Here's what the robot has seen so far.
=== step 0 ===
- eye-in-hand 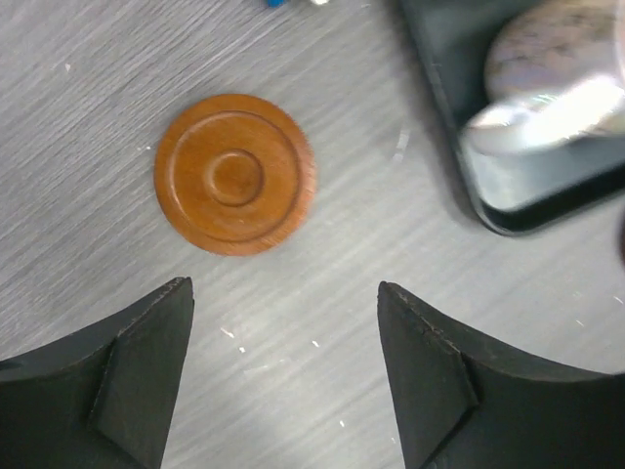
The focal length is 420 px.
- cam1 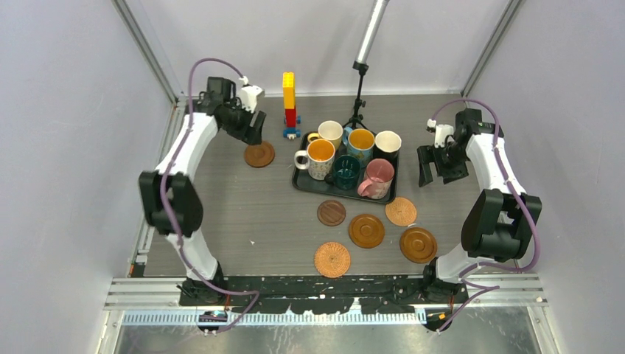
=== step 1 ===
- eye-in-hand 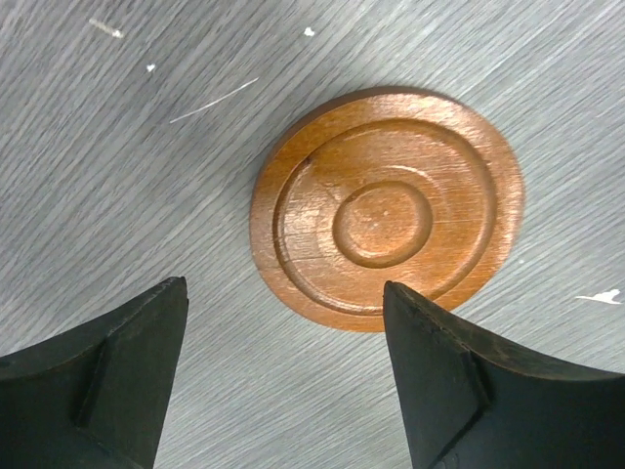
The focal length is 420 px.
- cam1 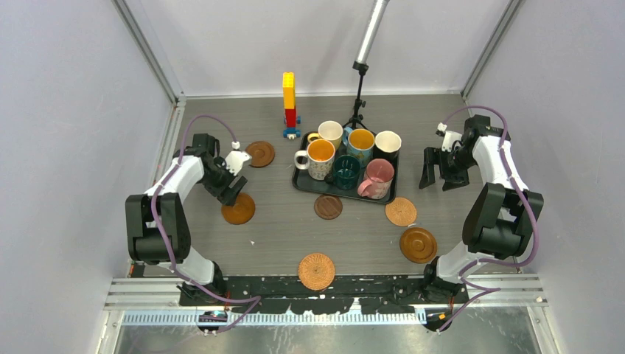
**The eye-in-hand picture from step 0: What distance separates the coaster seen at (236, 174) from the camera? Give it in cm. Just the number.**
28.5

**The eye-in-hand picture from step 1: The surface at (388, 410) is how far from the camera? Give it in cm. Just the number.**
24.9

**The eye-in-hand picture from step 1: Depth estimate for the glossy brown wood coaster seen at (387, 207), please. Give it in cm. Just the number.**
17.2

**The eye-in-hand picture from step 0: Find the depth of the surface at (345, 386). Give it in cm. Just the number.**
33.1

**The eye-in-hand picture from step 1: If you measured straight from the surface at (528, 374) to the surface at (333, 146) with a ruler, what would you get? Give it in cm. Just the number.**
10.6

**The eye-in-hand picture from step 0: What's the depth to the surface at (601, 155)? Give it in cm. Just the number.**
31.6

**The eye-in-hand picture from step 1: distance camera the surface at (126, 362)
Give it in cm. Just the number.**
9.3

